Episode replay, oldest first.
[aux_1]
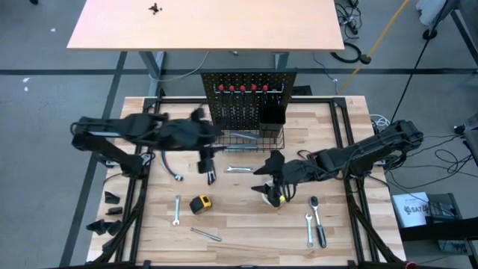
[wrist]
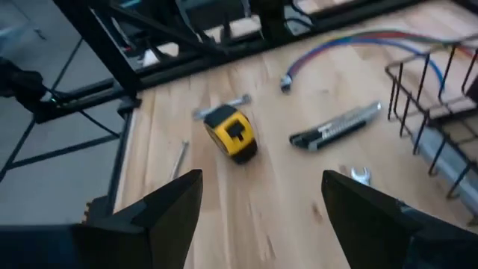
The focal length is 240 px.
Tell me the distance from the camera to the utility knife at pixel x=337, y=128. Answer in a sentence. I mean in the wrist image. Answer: The utility knife at pixel x=337, y=128 sits about 0.364 m away.
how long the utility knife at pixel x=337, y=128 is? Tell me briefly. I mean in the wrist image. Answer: About 0.145 m, I think.
